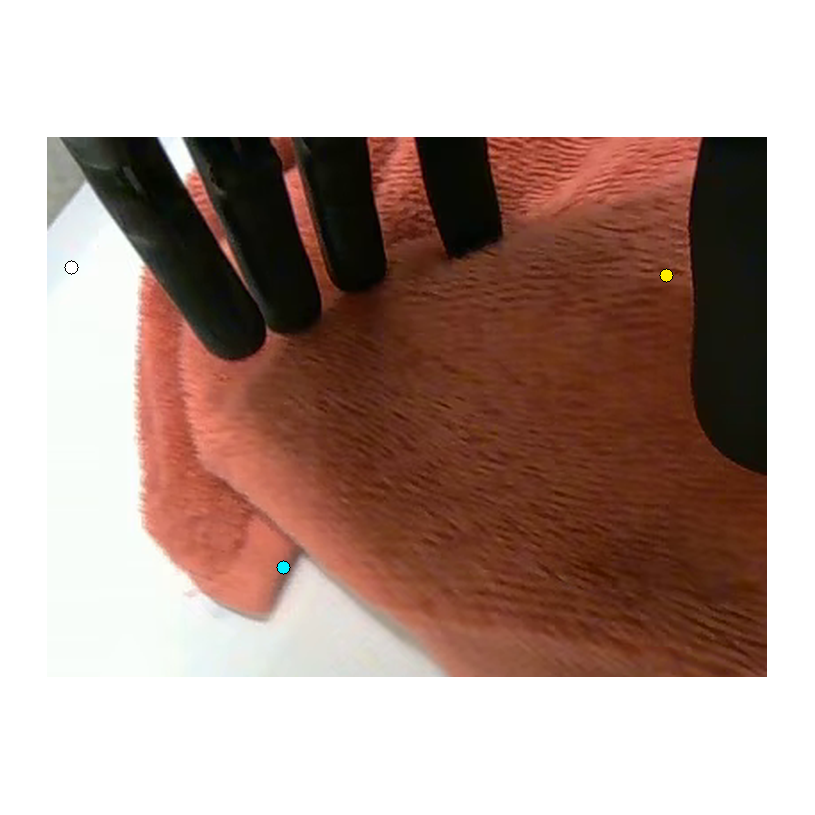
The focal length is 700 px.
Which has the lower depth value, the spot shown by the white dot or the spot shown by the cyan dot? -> the spot shown by the cyan dot
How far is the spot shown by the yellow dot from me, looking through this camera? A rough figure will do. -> 14 cm
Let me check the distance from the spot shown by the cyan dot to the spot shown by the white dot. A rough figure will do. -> 39 cm
